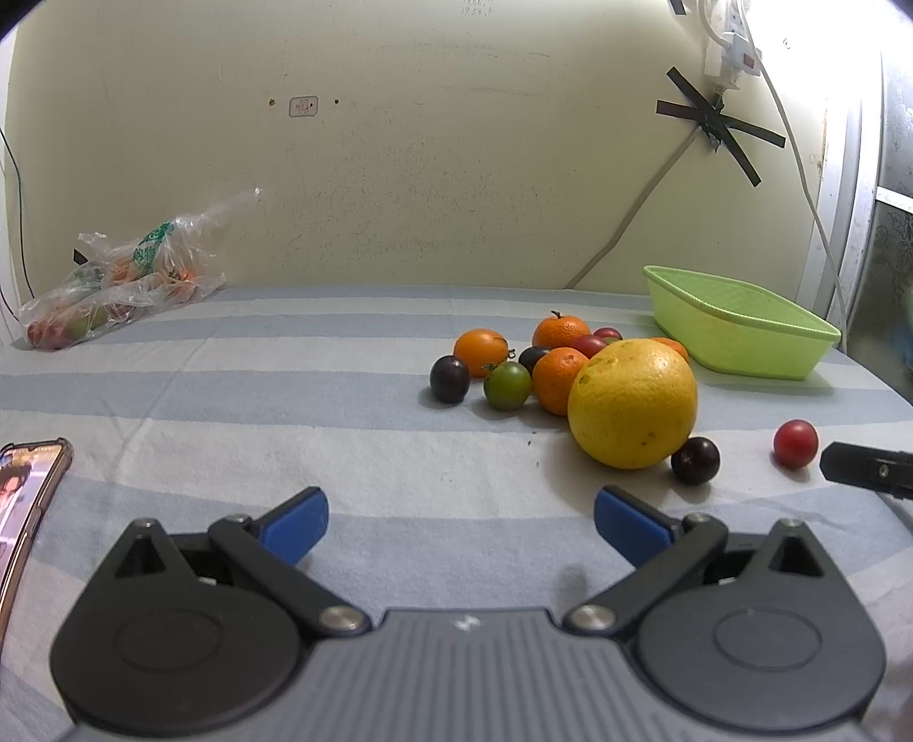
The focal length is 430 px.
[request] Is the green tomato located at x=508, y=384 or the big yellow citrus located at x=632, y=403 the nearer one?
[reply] the big yellow citrus
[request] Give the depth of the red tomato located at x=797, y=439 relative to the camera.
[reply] about 19.6 cm
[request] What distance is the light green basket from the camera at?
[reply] about 27.5 cm
